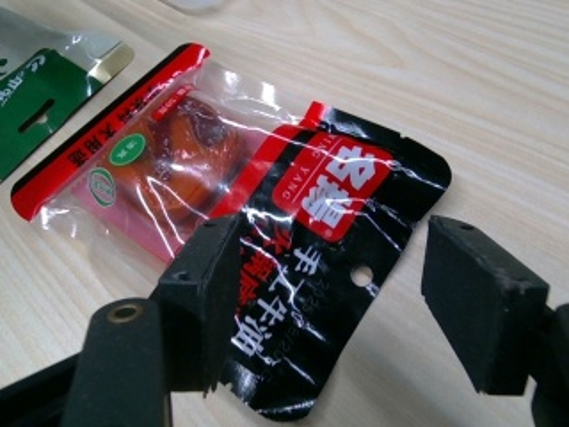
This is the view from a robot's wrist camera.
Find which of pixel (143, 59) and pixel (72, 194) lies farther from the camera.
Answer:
pixel (143, 59)
